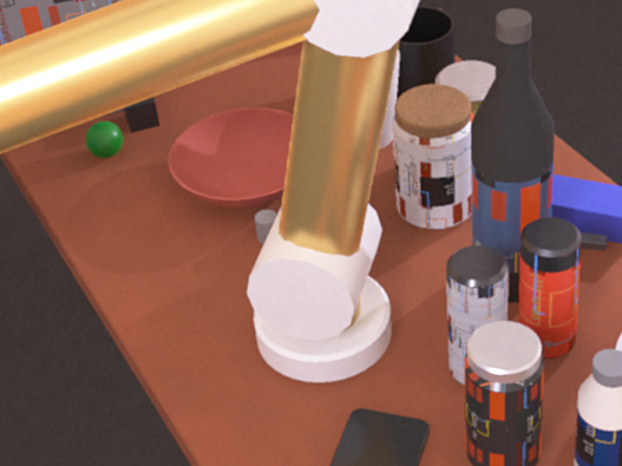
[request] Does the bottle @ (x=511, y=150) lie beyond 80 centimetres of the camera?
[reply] Yes.
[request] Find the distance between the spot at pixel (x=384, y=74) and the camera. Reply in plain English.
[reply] From the viewpoint of this photo, the spot at pixel (x=384, y=74) is 102.8 centimetres away.
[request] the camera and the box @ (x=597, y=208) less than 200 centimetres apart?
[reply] Yes.
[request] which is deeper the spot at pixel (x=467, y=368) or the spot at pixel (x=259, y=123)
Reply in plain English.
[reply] Depth comparison of the spot at pixel (x=467, y=368) and the spot at pixel (x=259, y=123): the farther is the spot at pixel (x=259, y=123).
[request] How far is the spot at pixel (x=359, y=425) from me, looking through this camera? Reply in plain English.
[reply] The z-distance from the camera to the spot at pixel (x=359, y=425) is 117.1 centimetres.
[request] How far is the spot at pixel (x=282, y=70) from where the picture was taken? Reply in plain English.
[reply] The range from the camera to the spot at pixel (x=282, y=70) is 162.8 centimetres.
